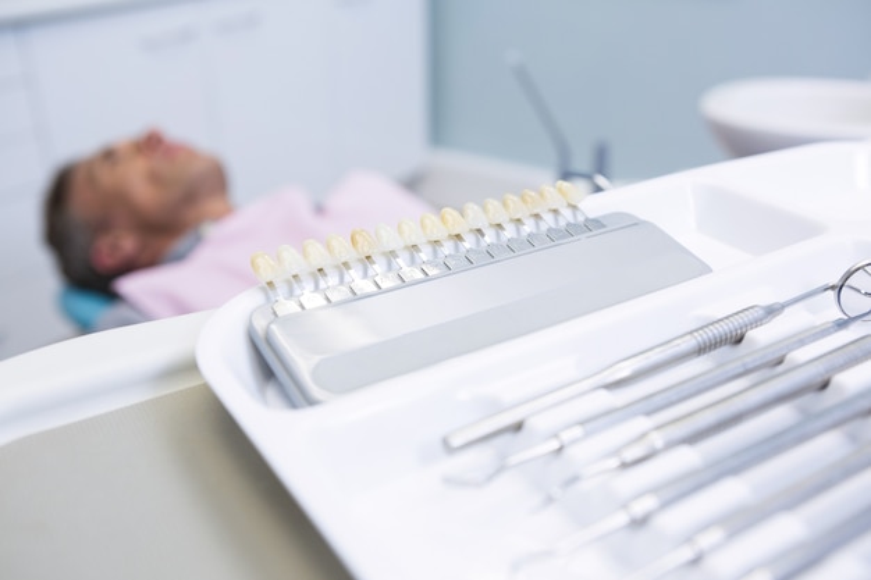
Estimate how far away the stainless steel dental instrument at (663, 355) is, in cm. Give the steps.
Edges: (445, 447), (834, 286)
Real size ≈ 17.4 cm
Size in the image = √((834 − 445)² + (447 − 286)²) = 421 px
Focal length ≈ 850 px
Distance from the camera = focal length × real size / size in the image = 850 × 17.4 / 421 = 35.1 cm
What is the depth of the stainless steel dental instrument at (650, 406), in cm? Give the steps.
Edges: (456, 481), (854, 319)
Real size ≈ 16.8 cm
Size in the image = √((854 − 456)² + (481 − 319)²) = 430 px
Distance from the camera = focal length × real size / size in the image = 850 × 16.8 / 430 = 33.2 cm
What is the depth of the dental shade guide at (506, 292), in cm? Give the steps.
Edges: (260, 353), (651, 222)
Real size ≈ 19.0 cm
Size in the image = √((651 − 260)² + (353 − 222)²) = 412 px
Distance from the camera = focal length × real size / size in the image = 850 × 19.0 / 412 = 39.2 cm
